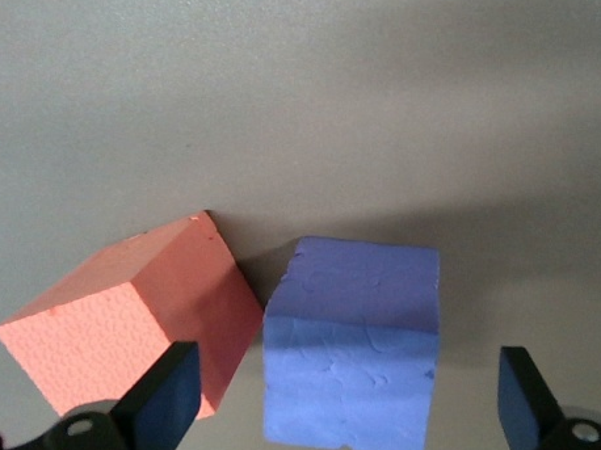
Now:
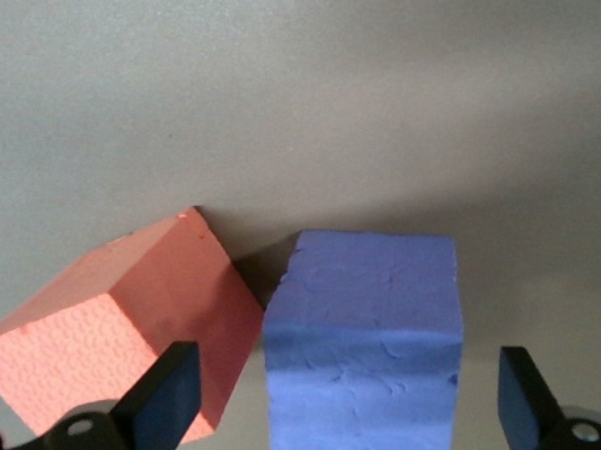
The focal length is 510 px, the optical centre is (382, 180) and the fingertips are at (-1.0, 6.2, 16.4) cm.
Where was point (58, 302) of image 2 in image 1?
[83, 289]
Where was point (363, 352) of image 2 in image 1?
[352, 346]
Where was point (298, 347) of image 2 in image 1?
[294, 339]
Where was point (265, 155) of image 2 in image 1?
[272, 167]
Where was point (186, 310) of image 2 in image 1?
[196, 302]
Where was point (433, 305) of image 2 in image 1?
[415, 307]
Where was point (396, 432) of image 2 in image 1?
[378, 420]
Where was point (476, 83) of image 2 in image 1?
[465, 111]
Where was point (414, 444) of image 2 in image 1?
[393, 432]
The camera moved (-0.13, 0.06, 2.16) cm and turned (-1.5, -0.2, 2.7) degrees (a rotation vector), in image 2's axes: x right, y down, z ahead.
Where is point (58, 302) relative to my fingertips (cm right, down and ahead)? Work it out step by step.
Match in image 1: (83, 289)
Lens distortion: small
Corrected for the turn = (83, 289) rotated by (1.5, 0.2, -2.7) degrees = (92, 289)
Disparity in x = 92 - 58 = 34 px
Pixels from centre = 92 - 382 = -290 px
Depth = (focal length × move right - pixels from centre × move ahead) / disparity = (510 × (-0.13) - (-290) × 2.16) / 34 = (-66.3 - (-626.4)) / 34 = 560.1 / 34 = 16.5 cm
Right of the camera = (x - centre x) × depth / focal length = (58 - 382) × 16.5 / 510 = -10.5 cm
Down from the camera = (y - centre y) × depth / focal length = (302 - 180) × 16.5 / 510 = 3.9 cm
From the fingertips = (right, down, depth) - fingertips = (-10.5, 3.9, 16.5) - (-1.0, 6.2, 16.4) = (-9.5, -2.3, 0.1) cm
Between the fingers? no
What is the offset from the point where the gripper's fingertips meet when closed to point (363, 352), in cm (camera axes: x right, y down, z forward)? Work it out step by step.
Match in image 1: (352, 346)
Lens distortion: small
Corrected for the turn = (352, 346) rotated by (1.5, 0.2, -2.7) degrees = (361, 333)
Disparity in y = 333 - 352 = -19 px
Pixels from centre = 333 - 180 = 153 px
Depth = (focal length × move down - pixels from centre × move ahead) / disparity = (510 × 0.06 - 153 × 2.16) / (-19) = (30.6 - 330.48) / (-19) = -299.88 / (-19) = 15.8 cm
Right of the camera = (x - centre x) × depth / focal length = (363 - 382) × 15.8 / 510 = -0.6 cm
Down from the camera = (y - centre y) × depth / focal length = (352 - 180) × 15.8 / 510 = 5.3 cm
From the fingertips = (right, down, depth) - fingertips = (-0.6, 5.3, 15.8) - (-1.0, 6.2, 16.4) = (0.4, -0.9, -0.6) cm
Between the fingers? yes
